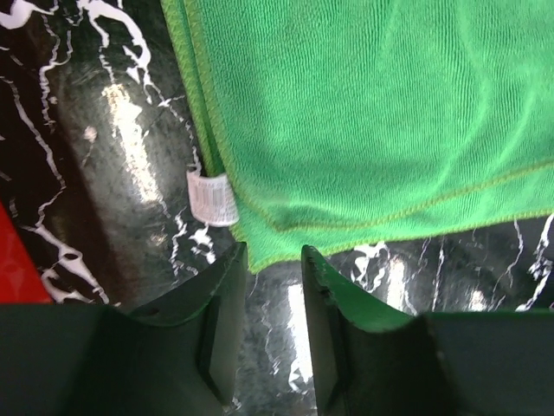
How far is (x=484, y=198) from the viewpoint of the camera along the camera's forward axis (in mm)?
195

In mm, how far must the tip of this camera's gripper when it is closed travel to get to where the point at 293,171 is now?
42

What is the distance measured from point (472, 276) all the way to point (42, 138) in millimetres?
261

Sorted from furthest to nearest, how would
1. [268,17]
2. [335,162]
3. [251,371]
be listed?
1. [251,371]
2. [335,162]
3. [268,17]

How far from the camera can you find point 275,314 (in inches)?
8.38

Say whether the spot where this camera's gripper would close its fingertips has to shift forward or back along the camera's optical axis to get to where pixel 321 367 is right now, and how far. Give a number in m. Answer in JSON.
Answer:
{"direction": "back", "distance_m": 0.048}

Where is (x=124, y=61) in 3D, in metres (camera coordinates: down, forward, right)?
(-0.062, 0.137, -0.063)

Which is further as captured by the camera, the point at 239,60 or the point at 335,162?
the point at 335,162

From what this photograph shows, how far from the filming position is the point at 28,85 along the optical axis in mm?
135

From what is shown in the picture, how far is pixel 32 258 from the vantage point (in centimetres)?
16.7

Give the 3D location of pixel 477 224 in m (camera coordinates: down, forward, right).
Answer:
(0.008, 0.203, 0.121)

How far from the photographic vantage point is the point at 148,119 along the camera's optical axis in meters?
0.149

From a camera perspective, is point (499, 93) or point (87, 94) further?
point (499, 93)

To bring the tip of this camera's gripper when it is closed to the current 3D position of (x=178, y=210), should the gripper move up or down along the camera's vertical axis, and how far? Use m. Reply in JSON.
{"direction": "up", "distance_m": 0.020}

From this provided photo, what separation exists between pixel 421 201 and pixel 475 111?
0.052m

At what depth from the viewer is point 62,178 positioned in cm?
15.3

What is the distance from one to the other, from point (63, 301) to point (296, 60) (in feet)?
0.565

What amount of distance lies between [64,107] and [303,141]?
0.104 m

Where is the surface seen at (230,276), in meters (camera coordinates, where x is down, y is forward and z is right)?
(0.022, 0.116, -0.016)

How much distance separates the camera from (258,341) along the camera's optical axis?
22.1cm

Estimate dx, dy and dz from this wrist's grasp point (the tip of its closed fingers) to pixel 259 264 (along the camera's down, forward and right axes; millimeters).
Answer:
(11, 40, -9)

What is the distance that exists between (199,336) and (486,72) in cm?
17.2

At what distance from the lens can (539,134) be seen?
0.597 feet

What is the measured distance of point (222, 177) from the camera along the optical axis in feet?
0.507

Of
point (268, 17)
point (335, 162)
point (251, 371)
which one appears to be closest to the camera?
point (268, 17)

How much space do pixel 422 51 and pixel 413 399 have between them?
15.2cm

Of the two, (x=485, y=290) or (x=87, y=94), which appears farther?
(x=485, y=290)
